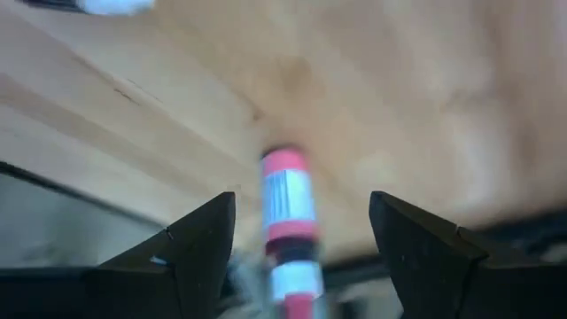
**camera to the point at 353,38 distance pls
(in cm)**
14.2

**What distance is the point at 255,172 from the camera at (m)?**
0.230

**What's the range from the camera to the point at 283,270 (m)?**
0.159

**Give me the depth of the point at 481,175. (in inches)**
9.2

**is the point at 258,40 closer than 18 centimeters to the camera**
yes

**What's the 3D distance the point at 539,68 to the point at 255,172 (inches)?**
7.4

